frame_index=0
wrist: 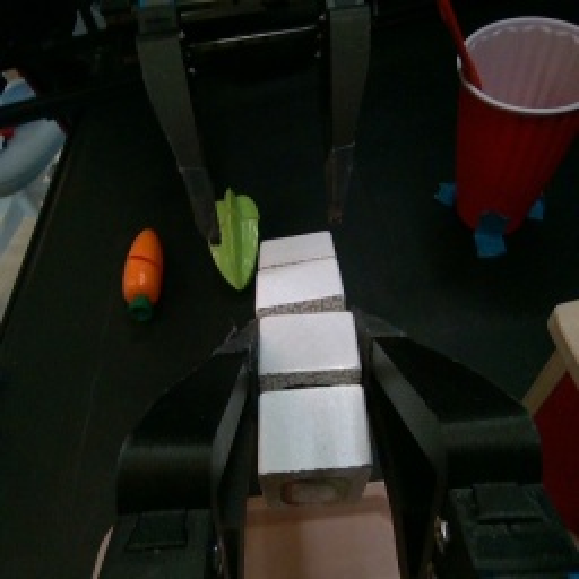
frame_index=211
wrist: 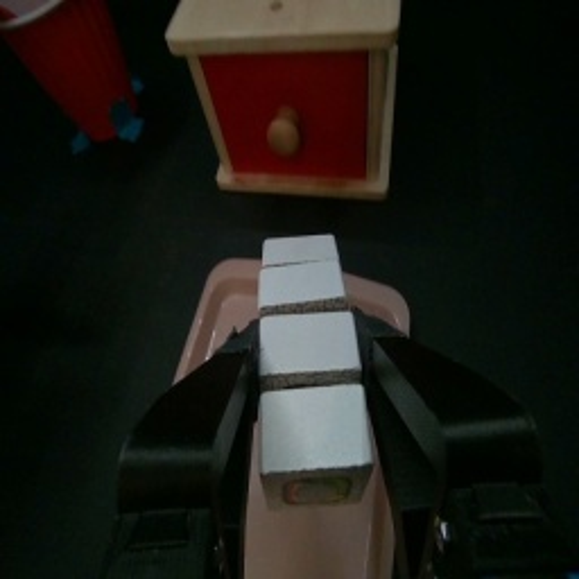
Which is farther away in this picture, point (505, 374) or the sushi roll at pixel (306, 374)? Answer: Point (505, 374).
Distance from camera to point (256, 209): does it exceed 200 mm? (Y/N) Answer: Y.
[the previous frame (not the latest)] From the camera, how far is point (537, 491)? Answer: 72 mm.
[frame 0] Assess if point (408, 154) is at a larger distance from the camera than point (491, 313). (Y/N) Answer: Y.
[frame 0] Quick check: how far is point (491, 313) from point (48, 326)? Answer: 408 mm.
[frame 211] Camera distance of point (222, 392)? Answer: 90 mm.
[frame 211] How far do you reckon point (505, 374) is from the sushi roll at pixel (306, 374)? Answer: 165 mm.
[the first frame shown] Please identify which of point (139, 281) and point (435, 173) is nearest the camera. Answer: Point (139, 281).
